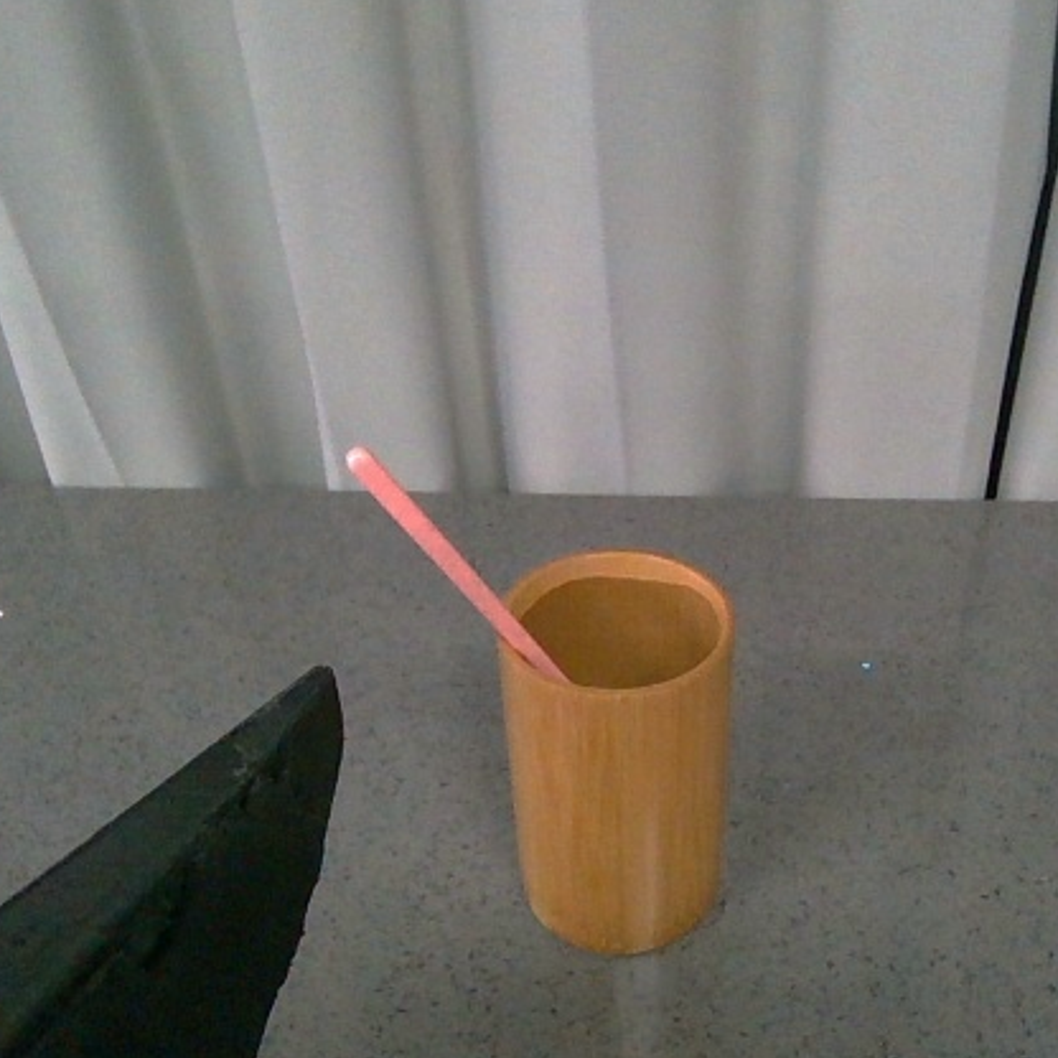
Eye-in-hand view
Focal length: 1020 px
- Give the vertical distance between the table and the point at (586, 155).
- Around 22.2 centimeters.
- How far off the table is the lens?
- Around 34.2 centimeters.
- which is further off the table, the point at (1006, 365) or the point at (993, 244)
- The point at (993, 244).
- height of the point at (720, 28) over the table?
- Around 28.0 centimeters.
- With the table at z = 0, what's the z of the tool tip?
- Around 27.3 centimeters.
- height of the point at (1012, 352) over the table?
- Around 9.1 centimeters.
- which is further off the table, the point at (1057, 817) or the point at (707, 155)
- The point at (707, 155).
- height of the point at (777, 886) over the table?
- Around 0.0 centimeters.
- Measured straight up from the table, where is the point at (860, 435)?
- Around 4.4 centimeters.
